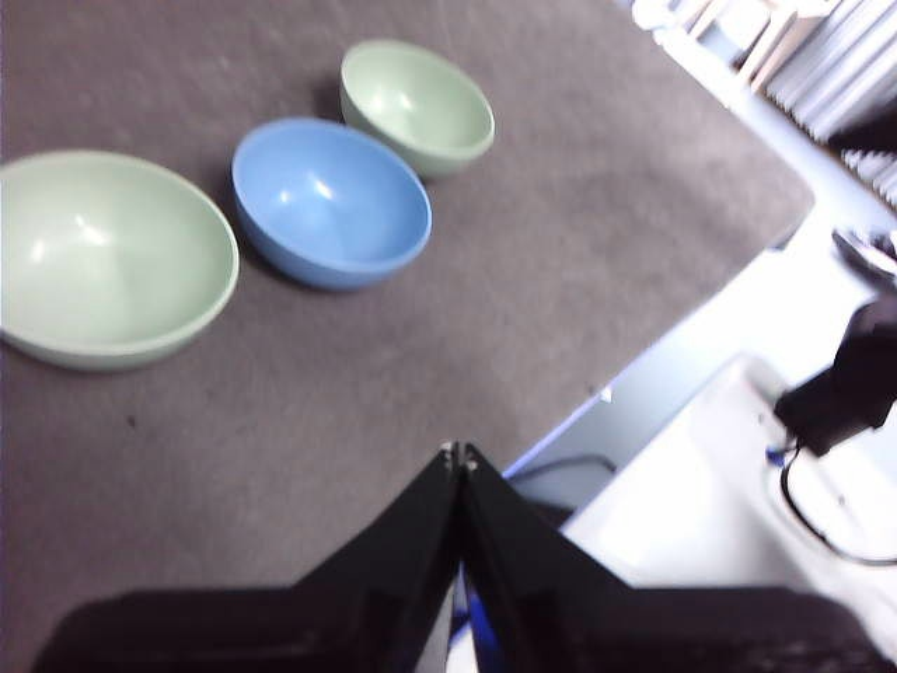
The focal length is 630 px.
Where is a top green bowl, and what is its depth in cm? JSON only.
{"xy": [407, 97], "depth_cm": 59.9}
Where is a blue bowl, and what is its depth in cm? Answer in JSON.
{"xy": [334, 209], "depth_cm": 48.8}
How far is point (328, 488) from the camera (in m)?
0.373
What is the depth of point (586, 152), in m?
0.710
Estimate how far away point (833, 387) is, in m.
0.550
